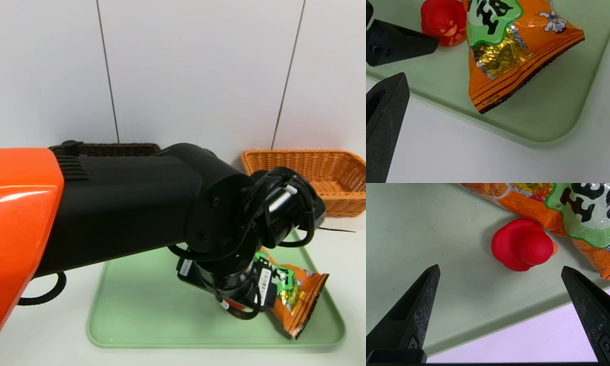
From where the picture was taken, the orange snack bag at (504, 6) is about 0.289 m away.
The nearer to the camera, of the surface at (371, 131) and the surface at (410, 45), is the surface at (371, 131).
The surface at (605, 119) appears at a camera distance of 0.298 m.
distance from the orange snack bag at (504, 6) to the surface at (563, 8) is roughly 0.071 m
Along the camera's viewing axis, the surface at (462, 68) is 0.352 m out.
